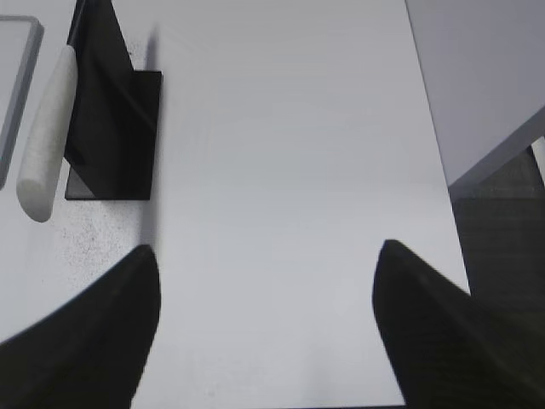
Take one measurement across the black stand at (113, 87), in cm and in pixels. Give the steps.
True size ≈ 17.0 cm
Edges: (110, 198), (116, 18)
Apparent size = √((116 - 110)² + (198 - 18)²) = 180 px
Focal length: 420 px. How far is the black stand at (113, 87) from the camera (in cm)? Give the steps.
Depth = focal length × true size / apparent size = 420 × 17.0 / 180 = 39.7 cm
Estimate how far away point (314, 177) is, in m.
0.44
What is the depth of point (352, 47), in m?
0.51
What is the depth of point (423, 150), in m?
0.46
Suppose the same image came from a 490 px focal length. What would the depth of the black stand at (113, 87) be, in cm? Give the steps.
Depth = focal length × true size / apparent size = 490 × 17.0 / 180 = 46.3 cm
